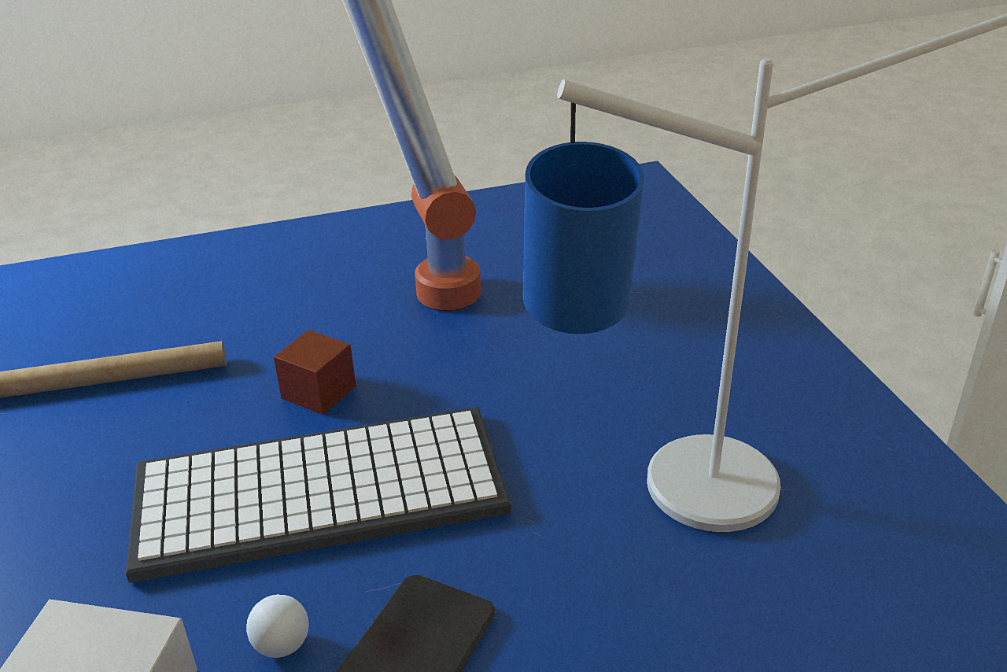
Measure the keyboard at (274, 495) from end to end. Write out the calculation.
Physical span: about 29.9 cm
Edge pixels: (131, 522), (494, 456)
Apparent span = sqrt((494 - 131)^2 + (522 - 456)^2) = 369 px
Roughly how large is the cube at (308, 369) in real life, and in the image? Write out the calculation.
Physical span: about 8.3 cm
Edge pixels: (273, 357), (355, 386)
Apparent span = sqrt((355 - 273)^2 + (386 - 357)^2) = 87 px
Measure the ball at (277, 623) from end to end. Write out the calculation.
Physical span: about 4.2 cm
Edge pixels: (277, 595), (277, 657)
Apparent span = 657 - 595 = 62 px
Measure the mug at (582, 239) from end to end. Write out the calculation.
Physical span: about 12.5 cm
Edge pixels: (581, 333), (585, 142)
Apparent span = sqrt((585 - 581)^2 + (333 - 142)^2) = 191 px
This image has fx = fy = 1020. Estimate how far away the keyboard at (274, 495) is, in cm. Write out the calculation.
Distance = focal length * physical span / apparent span = 1020 * 29.9 / 369 = 82.7 cm
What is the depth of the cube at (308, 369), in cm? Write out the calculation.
Distance = focal length * physical span / apparent span = 1020 * 8.3 / 87 = 97.3 cm
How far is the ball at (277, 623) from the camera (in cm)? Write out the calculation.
Distance = focal length * physical span / apparent span = 1020 * 4.2 / 62 = 69.1 cm
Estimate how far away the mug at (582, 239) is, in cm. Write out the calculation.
Distance = focal length * physical span / apparent span = 1020 * 12.5 / 191 = 66.8 cm
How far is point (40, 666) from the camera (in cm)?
65.0
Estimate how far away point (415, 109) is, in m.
0.955
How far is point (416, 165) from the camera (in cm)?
99.1
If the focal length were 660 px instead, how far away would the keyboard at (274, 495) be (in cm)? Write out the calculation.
Distance = focal length * physical span / apparent span = 660 * 29.9 / 369 = 53.5 cm
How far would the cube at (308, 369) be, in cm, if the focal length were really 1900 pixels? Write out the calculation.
Distance = focal length * physical span / apparent span = 1900 * 8.3 / 87 = 181.3 cm
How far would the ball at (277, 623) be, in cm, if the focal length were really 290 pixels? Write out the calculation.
Distance = focal length * physical span / apparent span = 290 * 4.2 / 62 = 19.6 cm
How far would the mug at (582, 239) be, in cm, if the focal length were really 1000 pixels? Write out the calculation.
Distance = focal length * physical span / apparent span = 1000 * 12.5 / 191 = 65.4 cm
